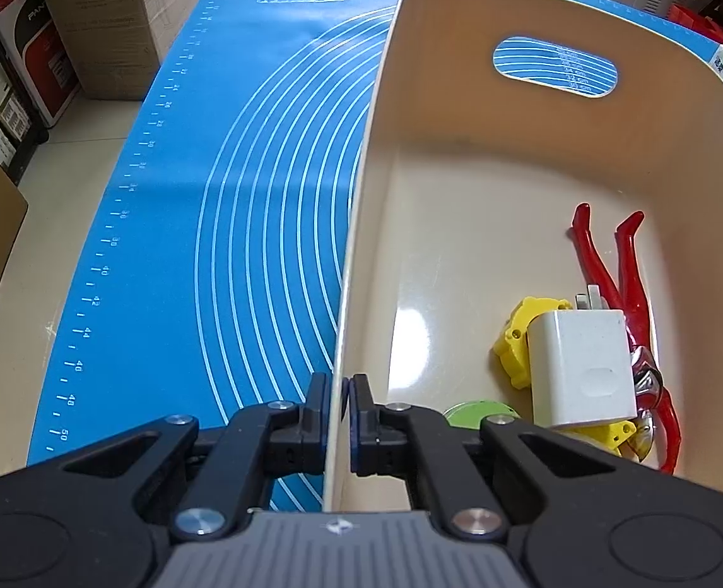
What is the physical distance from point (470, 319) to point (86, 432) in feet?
0.705

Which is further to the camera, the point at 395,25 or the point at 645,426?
the point at 645,426

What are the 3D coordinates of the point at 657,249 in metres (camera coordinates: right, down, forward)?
(0.196, -0.027, 0.268)

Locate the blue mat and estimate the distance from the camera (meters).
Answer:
(228,175), 0.283 meters

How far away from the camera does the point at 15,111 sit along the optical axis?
2.445ft

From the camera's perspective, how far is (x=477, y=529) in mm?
58

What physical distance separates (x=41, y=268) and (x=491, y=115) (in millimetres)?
818

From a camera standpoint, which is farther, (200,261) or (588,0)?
(588,0)

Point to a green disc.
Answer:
[472,414]

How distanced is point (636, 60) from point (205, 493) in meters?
0.299

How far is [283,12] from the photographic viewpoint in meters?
0.365

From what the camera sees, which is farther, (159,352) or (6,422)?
(6,422)

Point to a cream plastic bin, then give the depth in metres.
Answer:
(466, 112), 0.274 metres

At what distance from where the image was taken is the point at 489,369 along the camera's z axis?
238mm

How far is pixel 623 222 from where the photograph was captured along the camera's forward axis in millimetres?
278

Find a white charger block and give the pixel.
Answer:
(579, 364)

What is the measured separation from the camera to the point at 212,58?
333mm

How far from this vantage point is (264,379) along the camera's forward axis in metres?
0.231

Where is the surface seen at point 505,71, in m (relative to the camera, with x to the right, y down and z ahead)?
(0.120, -0.182, 0.346)

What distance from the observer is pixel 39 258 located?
0.738 meters

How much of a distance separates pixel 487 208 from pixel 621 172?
0.107m
